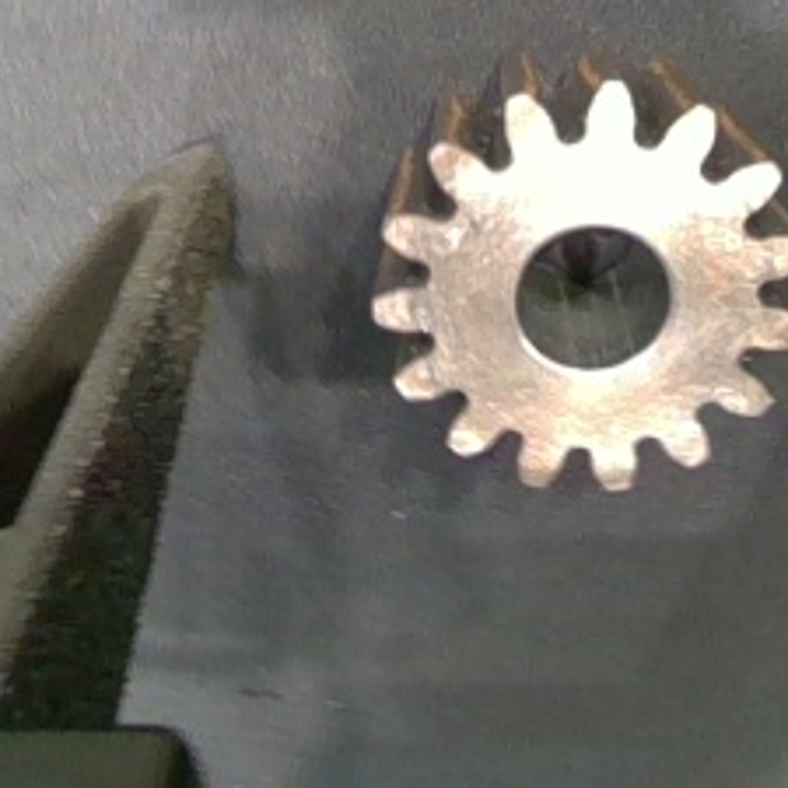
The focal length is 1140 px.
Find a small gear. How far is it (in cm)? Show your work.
Location: (516, 194)
Edge pixels: (381, 263), (773, 281)
Apparent size = √((773 - 381)² + (281 - 263)²) = 392 px
Actual size ≈ 3.8 cm
Depth = focal length · actual size / apparent size = 1140 · 3.8 / 392 = 11.1 cm
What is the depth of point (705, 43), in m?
0.13
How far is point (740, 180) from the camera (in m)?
0.10
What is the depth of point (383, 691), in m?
0.15
